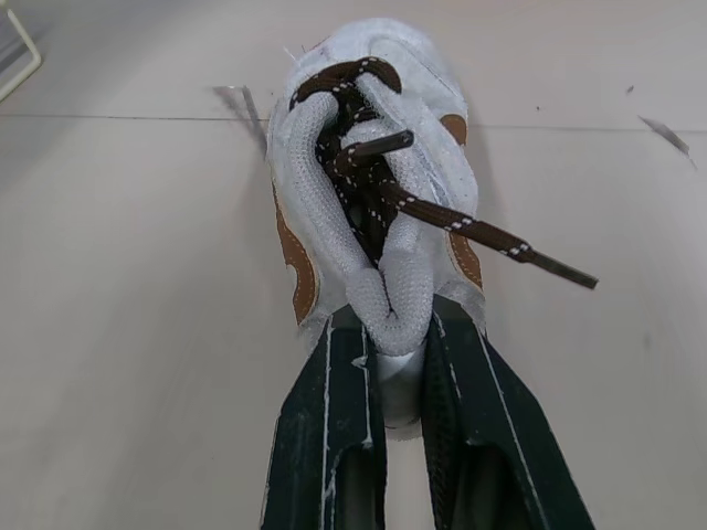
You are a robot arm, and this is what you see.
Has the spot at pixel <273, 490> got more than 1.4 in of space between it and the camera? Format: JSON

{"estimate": true}

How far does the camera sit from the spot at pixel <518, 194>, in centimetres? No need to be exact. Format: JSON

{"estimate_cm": 17}

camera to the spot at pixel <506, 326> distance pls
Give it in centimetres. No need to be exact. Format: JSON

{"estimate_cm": 13}

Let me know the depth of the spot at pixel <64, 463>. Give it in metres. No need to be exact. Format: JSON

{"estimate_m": 0.13}

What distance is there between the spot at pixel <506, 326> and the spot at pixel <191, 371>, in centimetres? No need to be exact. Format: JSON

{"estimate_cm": 10}

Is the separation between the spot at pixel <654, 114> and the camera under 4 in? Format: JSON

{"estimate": false}

